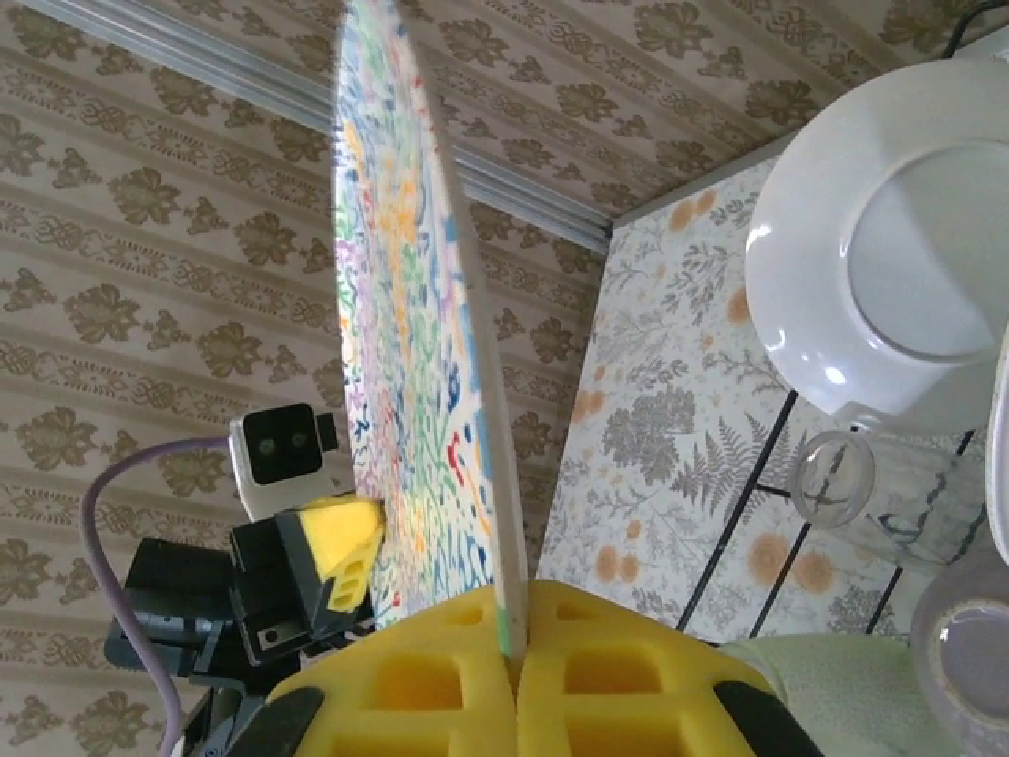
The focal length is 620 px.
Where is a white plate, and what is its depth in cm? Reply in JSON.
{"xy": [877, 245], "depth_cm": 31.2}
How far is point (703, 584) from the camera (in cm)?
52.7
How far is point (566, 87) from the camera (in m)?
0.650
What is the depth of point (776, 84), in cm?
56.8
